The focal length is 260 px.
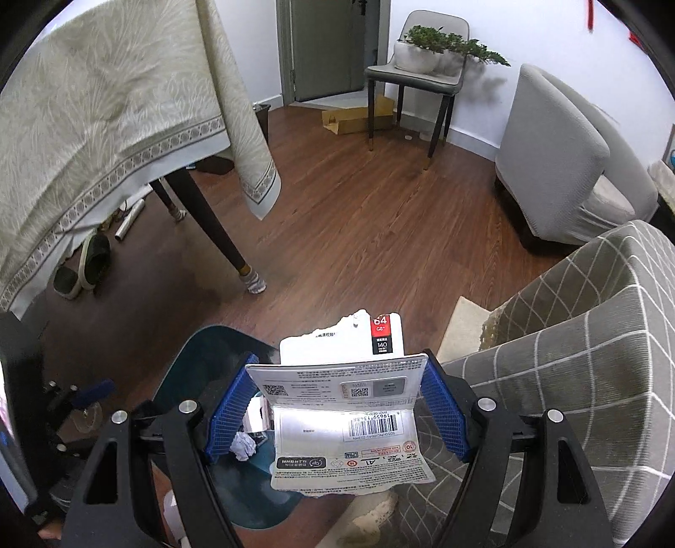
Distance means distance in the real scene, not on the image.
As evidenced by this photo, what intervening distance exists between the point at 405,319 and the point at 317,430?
0.557m

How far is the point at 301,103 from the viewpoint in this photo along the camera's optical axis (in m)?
1.712

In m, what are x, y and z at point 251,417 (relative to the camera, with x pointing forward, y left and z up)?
(0.465, 0.178, -0.275)

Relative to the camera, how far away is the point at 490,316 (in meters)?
0.363

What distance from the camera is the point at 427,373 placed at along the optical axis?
0.098 metres

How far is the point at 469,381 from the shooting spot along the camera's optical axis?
0.622 feet

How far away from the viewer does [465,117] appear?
44.22 inches

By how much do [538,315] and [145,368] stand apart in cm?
84.0

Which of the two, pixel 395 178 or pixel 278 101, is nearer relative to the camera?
pixel 395 178

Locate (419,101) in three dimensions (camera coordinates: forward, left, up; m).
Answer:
(1.205, -0.485, 1.092)

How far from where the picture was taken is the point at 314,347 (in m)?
0.146

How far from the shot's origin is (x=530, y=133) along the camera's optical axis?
61.0cm

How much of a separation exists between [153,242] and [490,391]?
1.085 meters

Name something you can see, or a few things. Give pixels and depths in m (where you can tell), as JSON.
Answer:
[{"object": "bin", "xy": [198, 354], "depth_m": 0.319}, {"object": "folded white card package", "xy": [349, 404], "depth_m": 0.113}, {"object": "grey armchair", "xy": [553, 155]}]

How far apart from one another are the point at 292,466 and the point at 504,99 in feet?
5.310

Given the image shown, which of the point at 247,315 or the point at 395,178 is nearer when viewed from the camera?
the point at 247,315

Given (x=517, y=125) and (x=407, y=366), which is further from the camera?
(x=517, y=125)

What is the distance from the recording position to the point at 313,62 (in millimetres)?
1553
